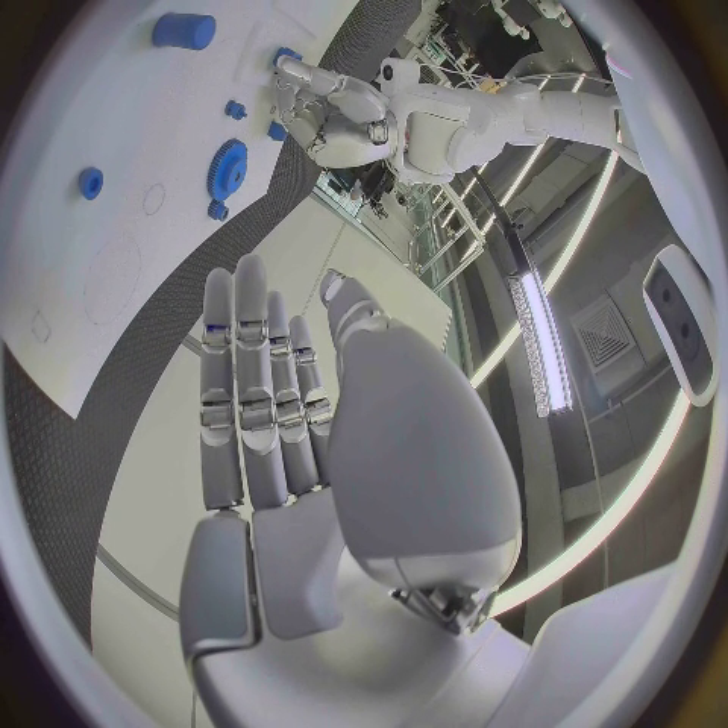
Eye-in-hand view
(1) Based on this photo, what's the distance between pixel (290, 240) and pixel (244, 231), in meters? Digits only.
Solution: 0.861
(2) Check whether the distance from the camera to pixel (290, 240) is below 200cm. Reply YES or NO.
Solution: YES
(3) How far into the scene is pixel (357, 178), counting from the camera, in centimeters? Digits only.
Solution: 159.2
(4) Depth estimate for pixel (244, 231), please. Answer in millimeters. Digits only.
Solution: 346
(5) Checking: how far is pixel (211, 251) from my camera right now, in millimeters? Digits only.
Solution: 264
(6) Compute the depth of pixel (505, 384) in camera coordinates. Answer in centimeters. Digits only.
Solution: 214.8
